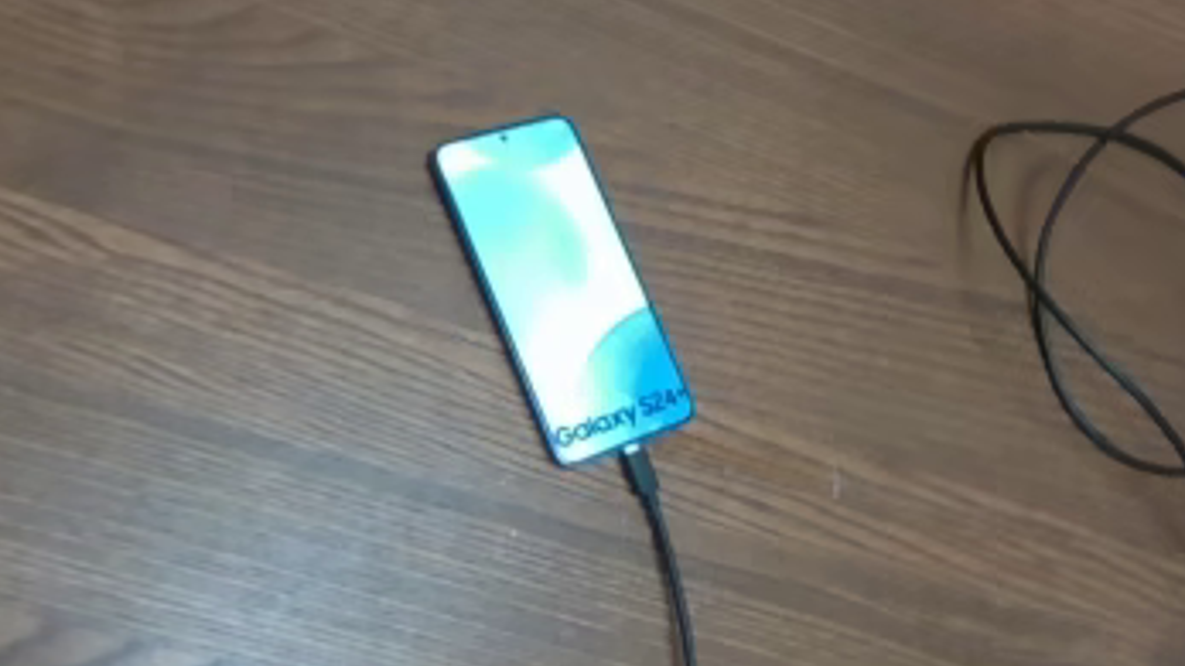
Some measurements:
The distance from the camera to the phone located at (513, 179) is 0.505 m.
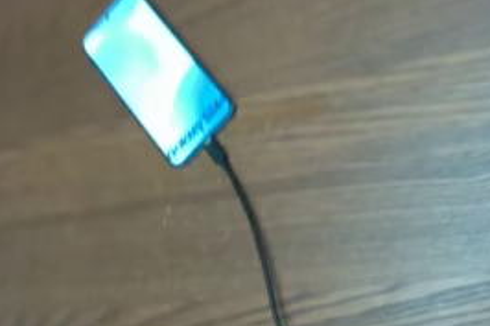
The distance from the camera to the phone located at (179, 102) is 0.506 m.
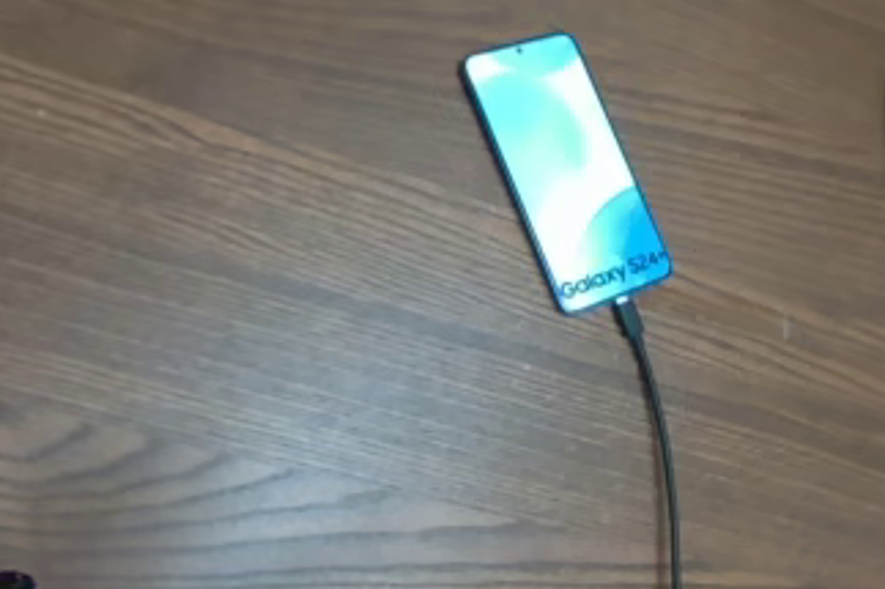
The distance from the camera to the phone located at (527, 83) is 0.505 m.
